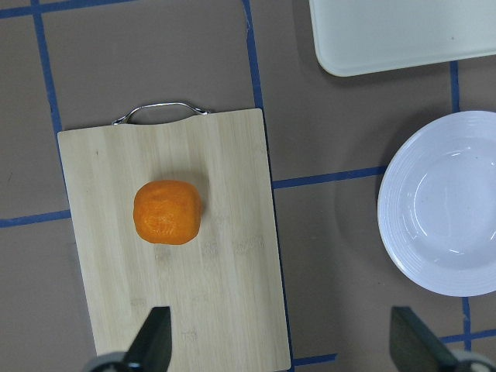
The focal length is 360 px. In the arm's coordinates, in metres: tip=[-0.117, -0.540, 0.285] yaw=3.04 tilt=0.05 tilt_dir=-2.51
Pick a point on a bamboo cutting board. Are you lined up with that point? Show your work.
Bamboo cutting board: at (218, 280)
Where the gripper would land: (253, 216)
Offset right in the picture ≈ -0.046 m
Offset up in the picture ≈ -0.080 m
Picture right, in the arm's axes = (cos(yaw), sin(yaw)) = (cos(3.04), sin(3.04)) = (-0.995, 0.101)
Picture up, in the arm's axes = (-sin(yaw), cos(yaw)) = (-0.101, -0.995)
Move = offset right × picture right + offset up × picture up = -0.046 × (-0.995, 0.101) + (-0.080) × (-0.101, -0.995) = (0.054, 0.075) m
Goal = tip + move = (-0.117, -0.540) + (0.054, 0.075) = (-0.063, -0.465) m
Length of the move = √(0.054² + 0.075²) = 0.092 m
Lined up (within 0.02 m)? 0.092 ≥ 0.02, so no
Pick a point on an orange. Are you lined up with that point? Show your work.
Orange: at (167, 205)
Where the gripper would land: (253, 216)
Offset right in the picture ≈ -0.090 m
Offset up in the picture ≈ 0.024 m
Picture right, in the arm's axes = (cos(yaw), sin(yaw)) = (cos(3.04), sin(3.04)) = (-0.995, 0.101)
Picture up, in the arm's axes = (-sin(yaw), cos(yaw)) = (-0.101, -0.995)
Move = offset right × picture right + offset up × picture up = -0.090 × (-0.995, 0.101) + 0.024 × (-0.101, -0.995) = (0.087, -0.033) m
Goal = tip + move = (-0.117, -0.540) + (0.087, -0.033) = (-0.030, -0.573) m
Length of the move = √(0.087² + (-0.033)²) = 0.093 m
Lined up (within 0.02 m)? 0.093 ≥ 0.02, so no
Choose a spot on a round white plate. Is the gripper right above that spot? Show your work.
Round white plate: at (436, 204)
Where the gripper would land: (253, 216)
Offset right in the picture ≈ 0.230 m
Offset up in the picture ≈ 0.008 m
Picture right, in the arm's axes = (cos(yaw), sin(yaw)) = (cos(3.04), sin(3.04)) = (-0.995, 0.101)
Picture up, in the arm's axes = (-sin(yaw), cos(yaw)) = (-0.101, -0.995)
Move = offset right × picture right + offset up × picture up = 0.230 × (-0.995, 0.101) + 0.008 × (-0.101, -0.995) = (-0.230, 0.015) m
Goal = tip + move = (-0.117, -0.540) + (-0.230, 0.015) = (-0.347, -0.525) m
Length of the move = √((-0.230)² + 0.015²) = 0.230 m
Lined up (within 0.02 m)? 0.230 ≥ 0.02, so no
